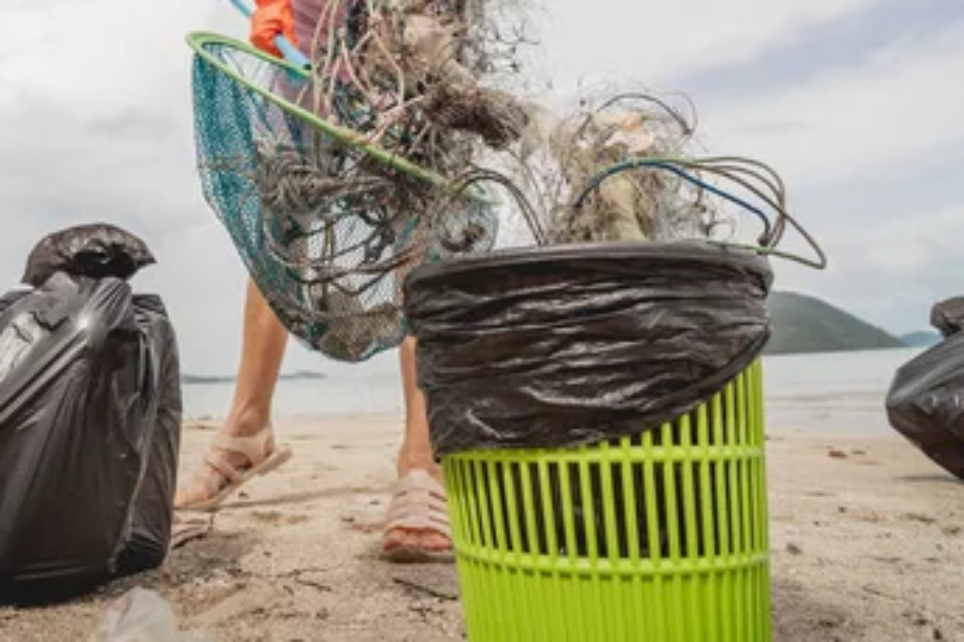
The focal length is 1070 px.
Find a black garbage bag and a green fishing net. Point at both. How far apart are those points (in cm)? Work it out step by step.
Black garbage bag: at (43, 433), depth ~ 134.4 cm
Green fishing net: at (320, 203), depth ~ 137.9 cm
Difference in the image plane ~ 45.1 cm
Depth difference = 137.9 - 134.4 = 3.5 cm
Straight-line distance = sqrt(difference in the image plane**2 + depth difference**2) = sqrt(45.1**2 + 3.5**2) = 45.2 cm
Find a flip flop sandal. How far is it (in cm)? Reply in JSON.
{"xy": [233, 472], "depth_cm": 199.5}
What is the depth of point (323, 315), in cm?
148.8
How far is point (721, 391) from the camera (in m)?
1.05
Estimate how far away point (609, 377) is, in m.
1.01
